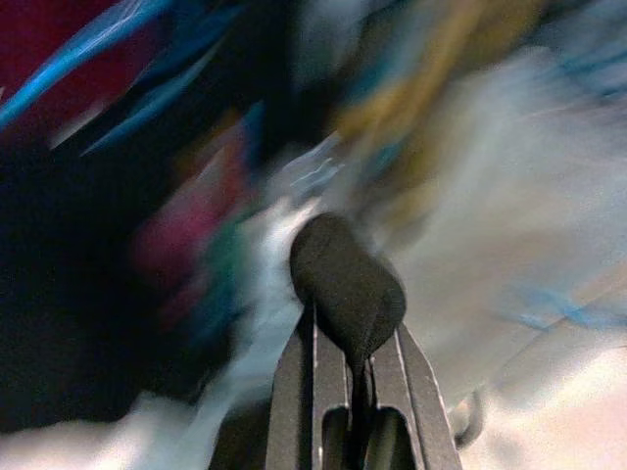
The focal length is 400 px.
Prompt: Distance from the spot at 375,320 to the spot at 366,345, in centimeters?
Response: 0.5 cm

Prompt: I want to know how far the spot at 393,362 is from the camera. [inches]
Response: 3.0 in

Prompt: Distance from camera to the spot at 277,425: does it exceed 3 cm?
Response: yes

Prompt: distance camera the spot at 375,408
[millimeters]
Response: 69 mm

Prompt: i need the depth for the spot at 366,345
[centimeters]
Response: 7.7 cm

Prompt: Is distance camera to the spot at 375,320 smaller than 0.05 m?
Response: no

